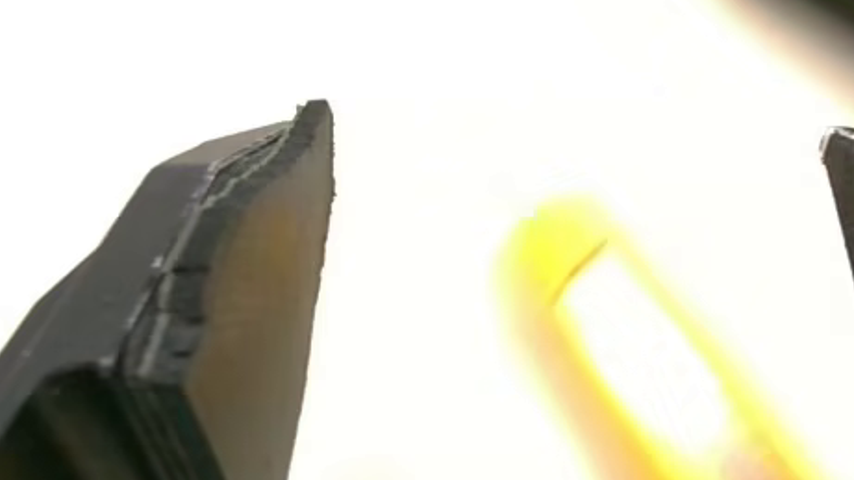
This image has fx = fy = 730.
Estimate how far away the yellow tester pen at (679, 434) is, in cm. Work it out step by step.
True span ≈ 2.9 cm
Edges: (639, 468), (749, 378)
Span in the image = √((749 − 639)² + (468 − 378)²) = 142 px
Distance from the camera = focal length × true span / span in the image = 730 × 2.9 / 142 = 14.9 cm
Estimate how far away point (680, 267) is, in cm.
17.6
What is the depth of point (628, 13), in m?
0.229
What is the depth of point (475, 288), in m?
0.179
